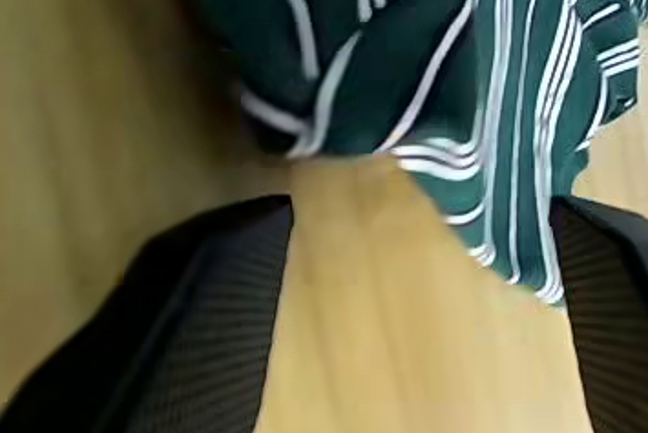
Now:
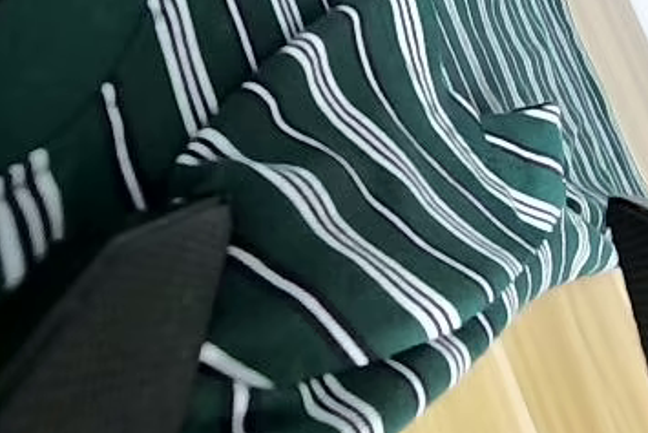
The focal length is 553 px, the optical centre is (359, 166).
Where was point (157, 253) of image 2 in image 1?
on the gripper
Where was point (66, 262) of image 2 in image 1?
on the gripper
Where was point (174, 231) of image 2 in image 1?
on the gripper
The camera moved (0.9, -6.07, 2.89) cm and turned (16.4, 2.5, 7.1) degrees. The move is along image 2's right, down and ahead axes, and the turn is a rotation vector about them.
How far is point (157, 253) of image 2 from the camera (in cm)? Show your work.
Match in image 1: it moves with the camera, so can't triangulate
Depth: about 7.3 cm
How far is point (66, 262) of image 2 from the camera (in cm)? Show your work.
Match in image 1: it moves with the camera, so can't triangulate
Depth: about 6.3 cm
